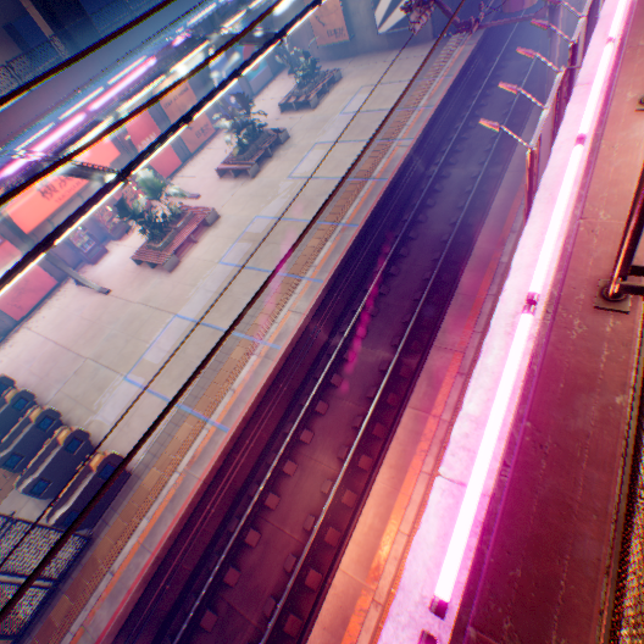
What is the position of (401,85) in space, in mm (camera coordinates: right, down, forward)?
(4540, -13409, 21727)

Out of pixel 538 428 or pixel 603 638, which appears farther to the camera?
pixel 538 428

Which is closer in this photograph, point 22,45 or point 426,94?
point 426,94

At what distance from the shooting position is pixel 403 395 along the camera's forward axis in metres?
11.9

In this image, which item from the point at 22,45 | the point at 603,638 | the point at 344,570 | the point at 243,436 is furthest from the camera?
the point at 22,45

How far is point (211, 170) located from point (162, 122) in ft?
13.3

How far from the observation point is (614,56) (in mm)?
5750

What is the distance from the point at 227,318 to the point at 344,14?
23337 millimetres

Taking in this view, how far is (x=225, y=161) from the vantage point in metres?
22.0

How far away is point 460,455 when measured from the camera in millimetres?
3170

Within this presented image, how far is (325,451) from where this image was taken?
1166 centimetres

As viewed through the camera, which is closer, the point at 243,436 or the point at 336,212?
the point at 243,436

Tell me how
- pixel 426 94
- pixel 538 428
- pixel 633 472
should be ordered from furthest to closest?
1. pixel 426 94
2. pixel 538 428
3. pixel 633 472

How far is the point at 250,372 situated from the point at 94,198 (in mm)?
6689

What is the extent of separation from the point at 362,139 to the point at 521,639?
2070 cm

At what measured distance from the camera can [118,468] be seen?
2230mm

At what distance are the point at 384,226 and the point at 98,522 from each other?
47.0ft

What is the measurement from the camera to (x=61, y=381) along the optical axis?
15881 mm

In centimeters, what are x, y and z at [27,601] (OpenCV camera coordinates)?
(-781, 741, 1063)

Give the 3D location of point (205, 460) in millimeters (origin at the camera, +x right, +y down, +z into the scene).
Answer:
(-3361, 3985, 11426)

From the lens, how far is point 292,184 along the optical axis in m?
19.2

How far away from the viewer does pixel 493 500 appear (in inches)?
121

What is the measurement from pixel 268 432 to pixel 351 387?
3.02 metres
